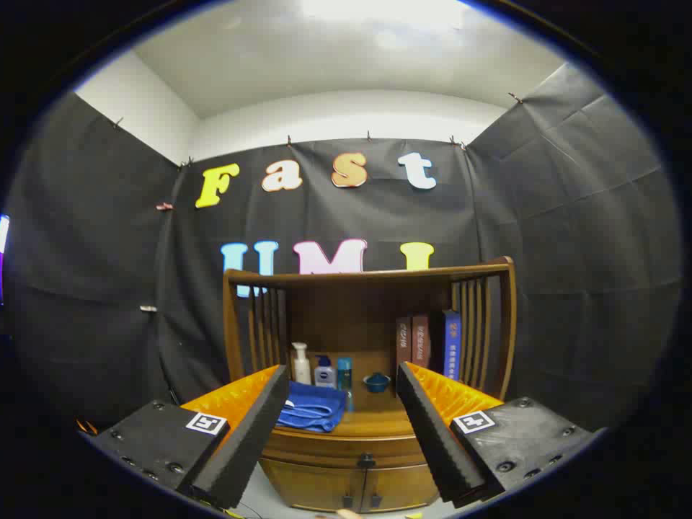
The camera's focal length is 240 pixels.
Estimate depth: the folded blue cloth located at 311,409.

39.4 cm

Tell me how far into the scene the shelf located at 367,277 sits, measured from the camera.

39.7 cm

How far is the blue-capped bottle located at 324,373 from me, looking through this camera?

58.9 cm

Find the real distance, not the image one, between the folded blue cloth located at 311,409 and point 187,373.

109.6 cm

How much distance separates the camera from the countertop located at 374,422?

40.0 cm

